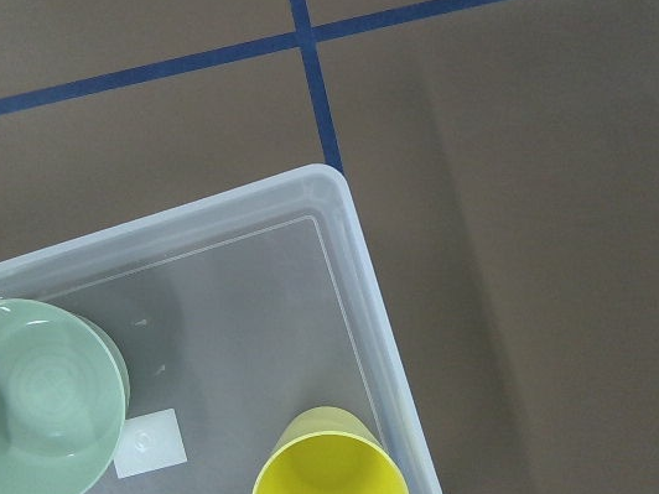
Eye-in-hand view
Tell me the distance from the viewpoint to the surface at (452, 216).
about 36.3 centimeters
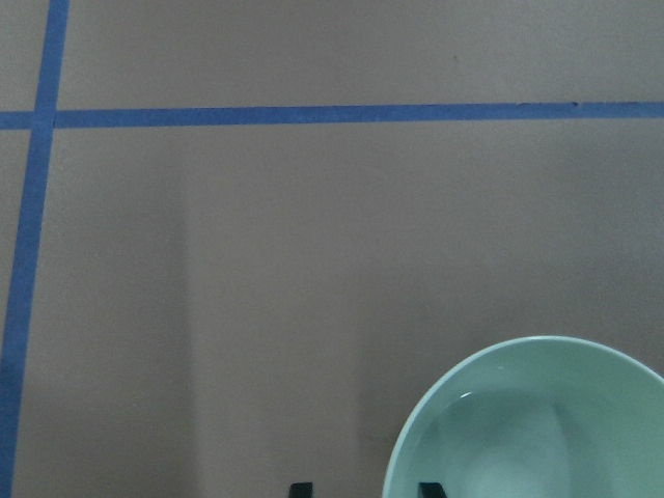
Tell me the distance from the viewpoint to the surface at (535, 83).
about 25.5 centimeters
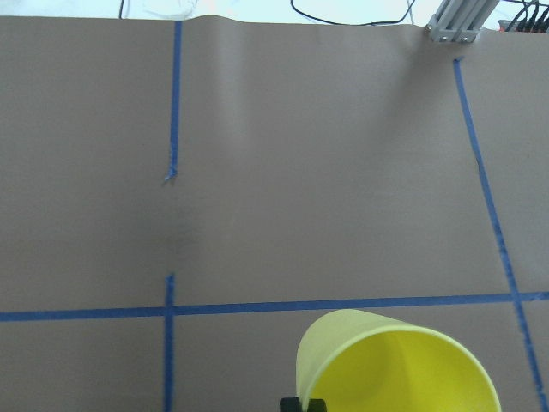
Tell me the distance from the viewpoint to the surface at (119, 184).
about 48.0 centimeters
